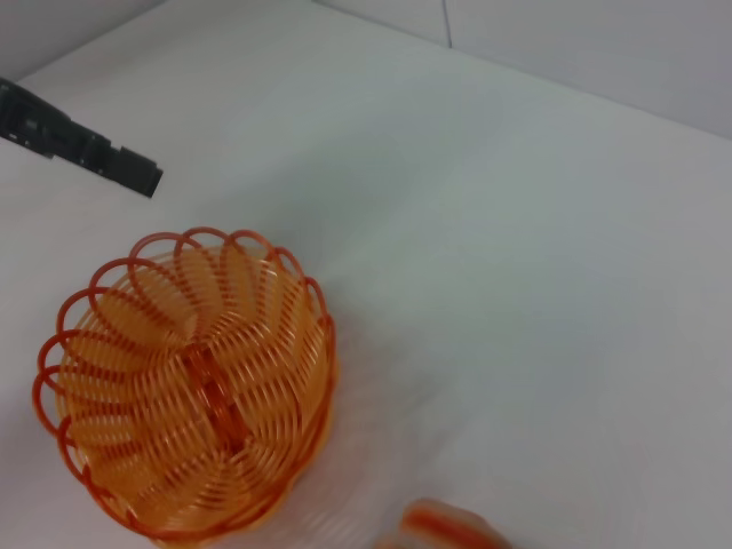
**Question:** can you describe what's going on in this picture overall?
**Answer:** a round orange basket with a looped rim sits on a mostly bare white surface. a dark piece, probably part of the gripper, pokes in from the left, and an orange and tan object is partly cut off at the bottom.

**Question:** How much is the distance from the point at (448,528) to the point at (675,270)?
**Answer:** 174 millimetres.

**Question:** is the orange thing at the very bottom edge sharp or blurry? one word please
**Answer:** blurry

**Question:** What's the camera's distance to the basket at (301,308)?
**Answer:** 326 millimetres.

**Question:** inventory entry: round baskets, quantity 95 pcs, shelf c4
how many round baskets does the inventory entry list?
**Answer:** the entry lists 95 pcs of round baskets.

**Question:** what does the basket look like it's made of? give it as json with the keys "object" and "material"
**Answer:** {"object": "basket", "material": "woven plastic"}

